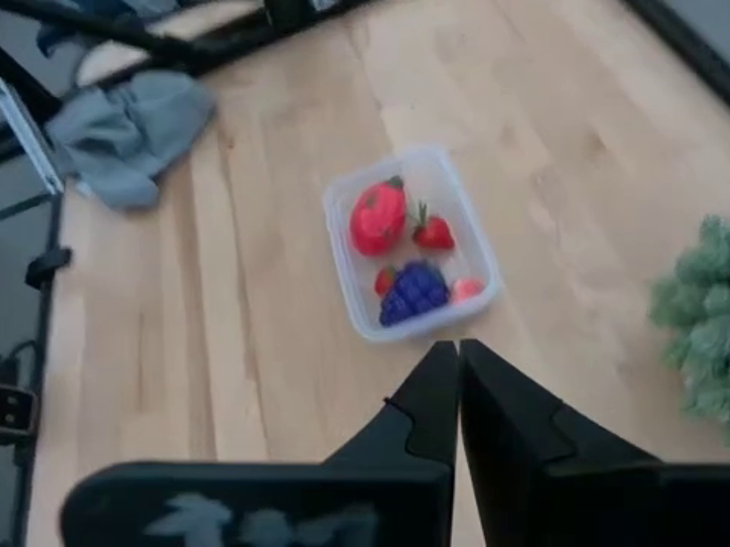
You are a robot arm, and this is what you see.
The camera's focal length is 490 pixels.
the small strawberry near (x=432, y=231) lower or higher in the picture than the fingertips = higher
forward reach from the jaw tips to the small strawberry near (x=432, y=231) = 32.2 centimeters
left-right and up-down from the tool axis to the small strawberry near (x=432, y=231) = right by 1.2 centimeters / down by 5.9 centimeters
